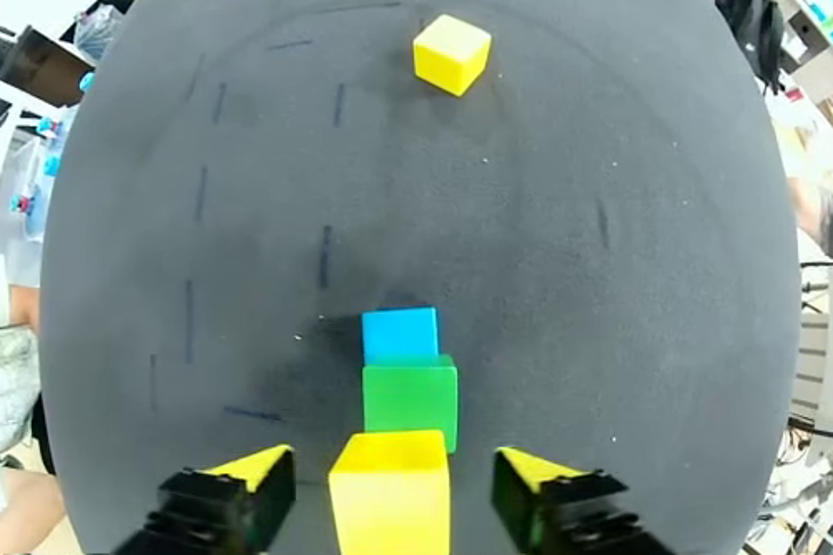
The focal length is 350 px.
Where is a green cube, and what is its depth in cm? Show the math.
Location: (406, 396)
Endpoints: (365, 408), (458, 404)
Size in the image = √((458 − 365)² + (408 − 404)²) = 93 px
Physical size ≈ 3.0 cm
Depth = focal length × physical size ÷ size in the image = 350 × 3.0 ÷ 93 = 11.3 cm
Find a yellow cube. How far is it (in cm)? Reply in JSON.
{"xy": [388, 481], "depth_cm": 7.7}
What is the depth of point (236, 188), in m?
0.18
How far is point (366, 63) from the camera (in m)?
0.17
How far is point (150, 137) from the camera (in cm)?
18.4
